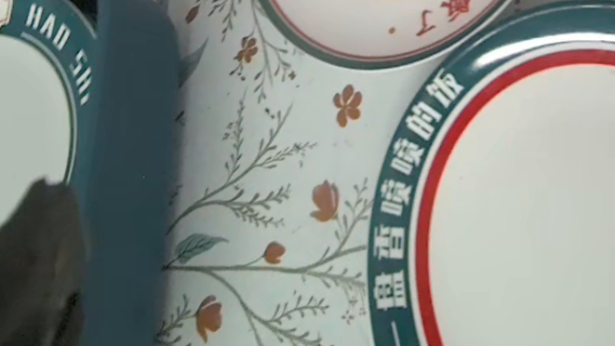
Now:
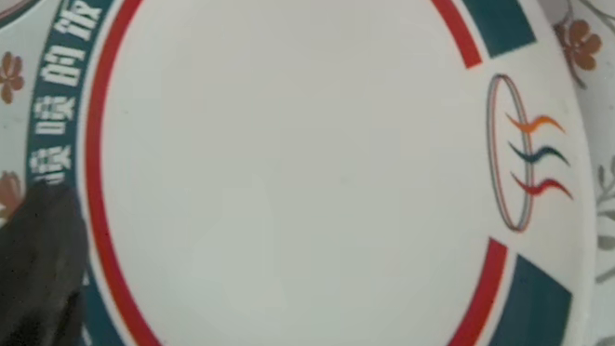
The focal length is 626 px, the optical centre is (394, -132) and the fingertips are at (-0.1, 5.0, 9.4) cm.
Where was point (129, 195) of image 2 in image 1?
[452, 248]
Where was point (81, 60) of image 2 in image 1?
[437, 121]
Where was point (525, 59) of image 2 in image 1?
out of view
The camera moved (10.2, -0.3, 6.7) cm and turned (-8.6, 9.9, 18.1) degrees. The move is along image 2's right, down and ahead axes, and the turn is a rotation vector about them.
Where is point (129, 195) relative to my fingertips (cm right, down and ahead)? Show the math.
Same point in image 1: (452, 248)
Lens distortion: small
With the camera's turn undone = (452, 248) rotated by (8.6, -9.9, -18.1) degrees = (436, 109)
Parallax in x = 436 - 129 = 307 px
Pixels from centre = 436 - 394 = 42 px
Depth = (focal length * move right - pixels from centre * move ahead) / parallax = (626 * 10.2 - 42 * 6.7) / 307 = (6385.2 - 281.4) / 307 = 6103.8 / 307 = 19.9 cm
Right of the camera ~ -8.4 cm
Down from the camera ~ 9.8 cm
Offset = (right, down, depth) - fingertips = (-8.4, 9.8, 19.9) - (-0.1, 5.0, 9.4) = (-8.3, 4.8, 10.5) cm
Between the fingers? no
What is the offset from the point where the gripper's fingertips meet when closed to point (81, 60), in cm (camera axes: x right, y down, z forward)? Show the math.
Same point in image 1: (437, 121)
Lens distortion: small
With the camera's turn undone = (437, 121) rotated by (8.6, -9.9, -18.1) degrees = (389, 10)
Parallax in x = 389 - 81 = 308 px
Pixels from centre = 389 - 394 = -5 px
Depth = (focal length * move right - pixels from centre * move ahead) / parallax = (626 * 10.2 - (-5) * 6.7) / 308 = (6385.2 - (-33.5)) / 308 = 6418.7 / 308 = 20.8 cm
Right of the camera ~ -10.4 cm
Down from the camera ~ 6.0 cm
Offset = (right, down, depth) - fingertips = (-10.4, 6.0, 20.8) - (-0.1, 5.0, 9.4) = (-10.3, 1.0, 11.4) cm
Between the fingers? no
